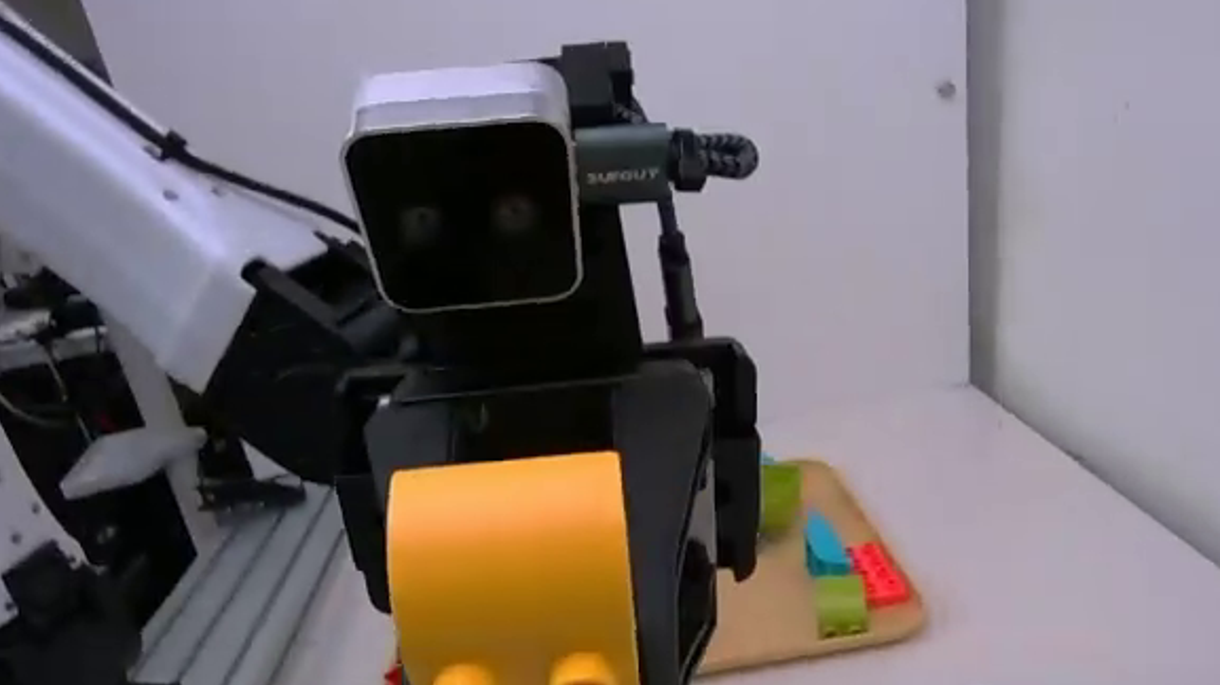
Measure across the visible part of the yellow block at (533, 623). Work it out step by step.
True size ≈ 3.1 cm
Edges: (397, 636), (633, 615)
Size in the image = √((633 - 397)² + (636 - 615)²) = 237 px
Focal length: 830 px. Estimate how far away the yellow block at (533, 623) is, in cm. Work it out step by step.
Depth = focal length · true size / size in the image = 830 · 3.1 / 237 = 10.9 cm
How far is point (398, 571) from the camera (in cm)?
10.7
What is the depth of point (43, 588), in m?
0.375
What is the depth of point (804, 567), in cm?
64.0
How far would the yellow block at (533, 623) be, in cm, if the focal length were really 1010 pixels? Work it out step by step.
Depth = focal length · true size / size in the image = 1010 · 3.1 / 237 = 13.2 cm
